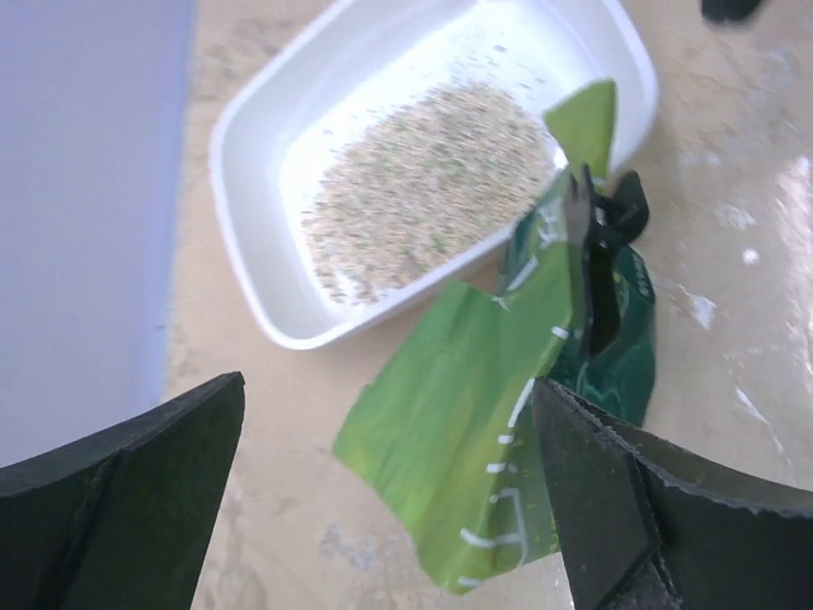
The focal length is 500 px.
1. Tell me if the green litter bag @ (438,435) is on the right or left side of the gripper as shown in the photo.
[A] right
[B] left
A
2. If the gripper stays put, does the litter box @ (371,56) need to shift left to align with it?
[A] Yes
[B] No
B
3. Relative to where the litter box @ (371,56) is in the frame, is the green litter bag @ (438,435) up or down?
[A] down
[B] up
A
